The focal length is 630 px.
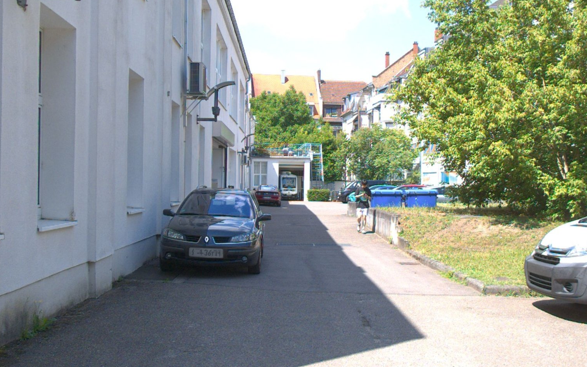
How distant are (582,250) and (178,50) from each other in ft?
33.8

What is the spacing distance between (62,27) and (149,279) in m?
4.30

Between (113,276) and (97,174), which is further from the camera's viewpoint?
(113,276)

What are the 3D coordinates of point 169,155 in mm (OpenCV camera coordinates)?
(-2639, -574, 13342)

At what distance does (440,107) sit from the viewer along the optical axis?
751 inches

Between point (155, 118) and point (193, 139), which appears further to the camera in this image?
point (193, 139)

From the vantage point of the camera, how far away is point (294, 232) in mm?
21181

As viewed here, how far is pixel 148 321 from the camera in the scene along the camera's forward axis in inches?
283

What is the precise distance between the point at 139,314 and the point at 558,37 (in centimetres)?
1268

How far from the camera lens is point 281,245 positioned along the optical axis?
17.2 meters

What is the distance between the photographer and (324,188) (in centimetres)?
7068

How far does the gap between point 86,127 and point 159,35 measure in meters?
5.11

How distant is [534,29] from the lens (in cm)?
1815

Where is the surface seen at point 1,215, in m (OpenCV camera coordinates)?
(-2.62, 0.28, 5.62)

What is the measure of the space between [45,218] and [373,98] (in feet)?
232

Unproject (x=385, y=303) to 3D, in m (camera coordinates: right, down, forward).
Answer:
(1.28, 1.58, 8.67)

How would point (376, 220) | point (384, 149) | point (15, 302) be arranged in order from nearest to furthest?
point (15, 302) < point (376, 220) < point (384, 149)

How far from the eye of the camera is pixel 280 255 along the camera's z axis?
573 inches

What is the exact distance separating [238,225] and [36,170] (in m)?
4.79

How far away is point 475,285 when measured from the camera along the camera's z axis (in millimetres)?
10043

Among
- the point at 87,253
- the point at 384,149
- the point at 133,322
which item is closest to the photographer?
the point at 133,322

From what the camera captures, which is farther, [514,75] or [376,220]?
[376,220]

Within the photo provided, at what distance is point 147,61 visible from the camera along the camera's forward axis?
11.5 metres
